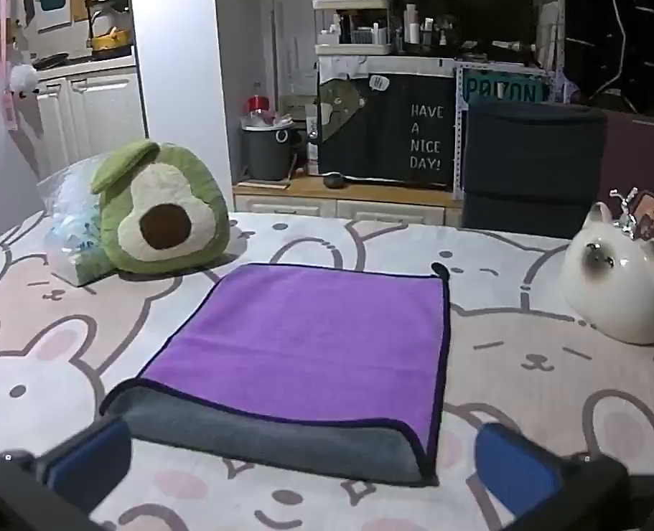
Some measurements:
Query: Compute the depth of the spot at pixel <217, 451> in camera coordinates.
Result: 1.4 feet.
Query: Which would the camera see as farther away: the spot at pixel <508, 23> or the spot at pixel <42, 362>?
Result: The spot at pixel <508, 23>.
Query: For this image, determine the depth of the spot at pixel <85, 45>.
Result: 9.0 feet.
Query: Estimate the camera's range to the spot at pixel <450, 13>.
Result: 7.1 feet.
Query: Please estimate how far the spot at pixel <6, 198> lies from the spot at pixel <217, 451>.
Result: 3.8 feet.
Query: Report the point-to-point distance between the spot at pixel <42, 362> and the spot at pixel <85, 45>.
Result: 9.3 feet.
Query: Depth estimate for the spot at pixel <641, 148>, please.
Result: 5.7 feet.
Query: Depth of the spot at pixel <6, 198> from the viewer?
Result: 4.1 feet.
